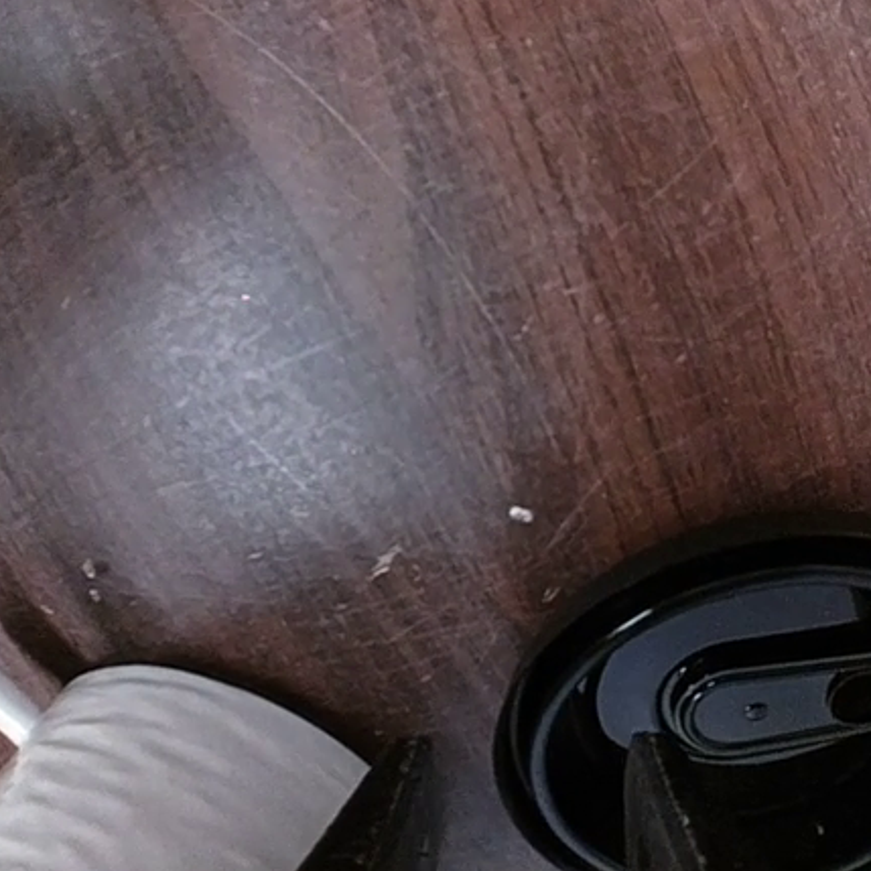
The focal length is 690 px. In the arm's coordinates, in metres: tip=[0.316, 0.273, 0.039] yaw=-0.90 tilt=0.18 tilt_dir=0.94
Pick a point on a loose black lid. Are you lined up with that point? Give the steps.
Loose black lid: at (758, 707)
Going straight down, the gripper lands at: (533, 726)
Error right in the image ≈ 0.040 m
Error up in the image ≈ -0.005 m (measured parallel to the ground, though from here the point appears above the landing spot)
Image right, in the arm's axes = (cos(yaw), sin(yaw)) = (cos(-0.90), sin(-0.90)) = (0.622, -0.783)
Image up, in the arm's axes = (-sin(yaw), cos(yaw)) = (0.783, 0.622)
Move = error right × image right + error up × image up = 0.040 × (0.622, -0.783) + (-0.005) × (0.783, 0.622) = (0.021, -0.034) m
Target = tip + move = (0.316, 0.273) + (0.021, -0.034) = (0.337, 0.239) m
Distance to move = √(0.021² + (-0.034)²) = 0.040 m
Lined up (within 0.02 m)? 0.040 ≥ 0.02, so no
